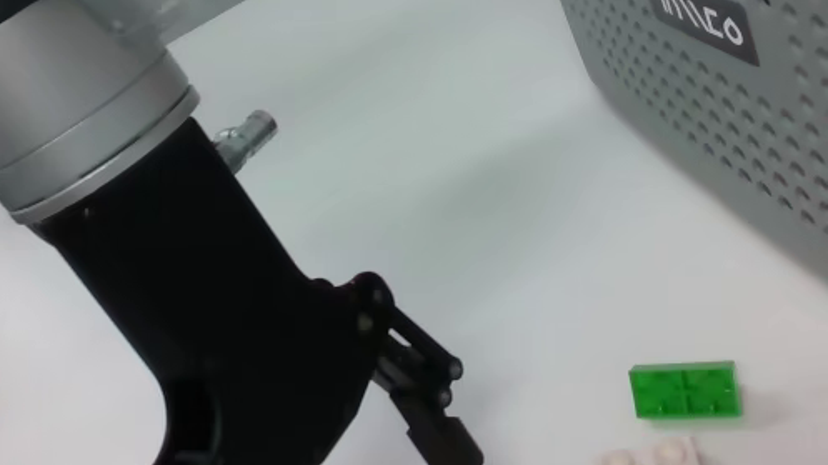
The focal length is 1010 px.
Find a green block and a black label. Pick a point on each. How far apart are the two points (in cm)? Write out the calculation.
Green block: pixel (682, 389), depth ≈ 33.0 cm
Black label: pixel (692, 10), depth ≈ 32.3 cm
Gap in the image plane ≈ 12.2 cm
Depth gap = 33.0 - 32.3 = 0.7 cm
Straight-line distance = √(gap in the image plane² + depth gap²) = √(12.2² + 0.7²) = 12.2 cm
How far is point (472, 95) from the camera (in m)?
0.53
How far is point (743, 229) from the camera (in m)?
0.38
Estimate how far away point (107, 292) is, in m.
0.25
